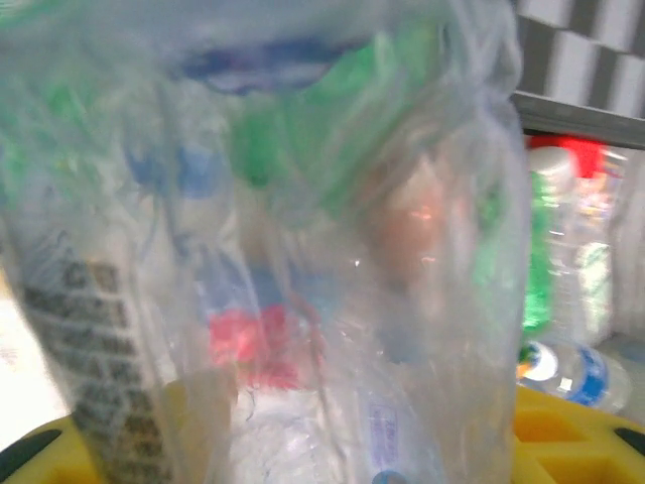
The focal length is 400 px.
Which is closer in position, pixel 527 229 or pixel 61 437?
pixel 61 437

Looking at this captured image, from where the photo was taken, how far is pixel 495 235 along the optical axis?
0.809ft

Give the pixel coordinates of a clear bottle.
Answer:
(302, 303)

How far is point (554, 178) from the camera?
0.262m

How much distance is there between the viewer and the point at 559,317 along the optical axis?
31.0cm

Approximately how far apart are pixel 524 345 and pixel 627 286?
283 millimetres

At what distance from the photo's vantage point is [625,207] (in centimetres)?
42.1

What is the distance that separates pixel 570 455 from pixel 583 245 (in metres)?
0.274

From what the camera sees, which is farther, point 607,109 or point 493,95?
point 607,109

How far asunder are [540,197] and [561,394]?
0.179 meters

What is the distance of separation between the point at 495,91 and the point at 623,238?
321 millimetres

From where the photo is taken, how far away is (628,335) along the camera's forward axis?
1.628 ft

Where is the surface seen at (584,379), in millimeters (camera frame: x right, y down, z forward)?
(212, 113, 323)

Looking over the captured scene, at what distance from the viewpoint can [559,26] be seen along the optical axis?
23.5cm

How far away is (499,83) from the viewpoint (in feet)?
0.745

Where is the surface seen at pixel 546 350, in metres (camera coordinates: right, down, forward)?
(0.181, 0.089, 0.323)

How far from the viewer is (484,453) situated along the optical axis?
0.211 ft

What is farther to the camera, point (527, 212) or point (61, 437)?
point (527, 212)
